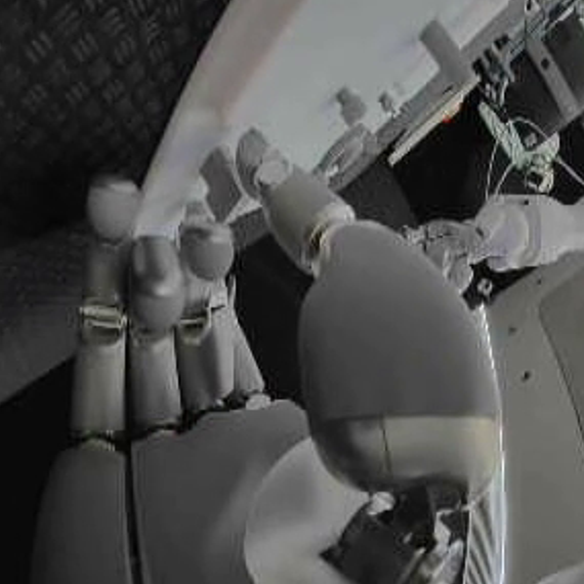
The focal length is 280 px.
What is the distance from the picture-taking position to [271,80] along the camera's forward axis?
7.7 centimetres

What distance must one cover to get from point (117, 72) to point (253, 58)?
0.128 feet

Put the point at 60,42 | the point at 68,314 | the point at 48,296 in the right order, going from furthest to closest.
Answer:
the point at 68,314 → the point at 48,296 → the point at 60,42

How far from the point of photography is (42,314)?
0.122 metres

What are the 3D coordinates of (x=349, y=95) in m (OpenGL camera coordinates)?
(0.030, 0.077, -0.120)

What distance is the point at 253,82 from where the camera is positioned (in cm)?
7.2

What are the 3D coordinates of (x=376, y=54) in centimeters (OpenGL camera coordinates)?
(4.4, 9.2, -11.2)

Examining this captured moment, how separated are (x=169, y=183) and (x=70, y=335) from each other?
0.512 ft

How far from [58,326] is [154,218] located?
0.108 meters

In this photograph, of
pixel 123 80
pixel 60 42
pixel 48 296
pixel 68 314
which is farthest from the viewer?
pixel 68 314

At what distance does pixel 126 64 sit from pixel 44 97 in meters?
0.024

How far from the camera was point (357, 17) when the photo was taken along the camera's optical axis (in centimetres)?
7.6

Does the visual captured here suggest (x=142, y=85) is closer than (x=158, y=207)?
Yes

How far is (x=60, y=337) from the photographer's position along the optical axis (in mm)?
165

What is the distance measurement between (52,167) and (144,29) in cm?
4.6

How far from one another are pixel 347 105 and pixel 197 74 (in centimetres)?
7.7

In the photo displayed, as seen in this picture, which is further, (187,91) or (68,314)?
(68,314)

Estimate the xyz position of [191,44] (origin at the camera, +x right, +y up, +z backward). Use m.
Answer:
(-0.030, 0.060, -0.065)

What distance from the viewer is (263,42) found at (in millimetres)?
63

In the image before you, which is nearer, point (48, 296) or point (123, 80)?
point (123, 80)

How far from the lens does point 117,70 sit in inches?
2.17

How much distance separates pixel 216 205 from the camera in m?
0.121

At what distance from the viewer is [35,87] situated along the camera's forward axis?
39mm
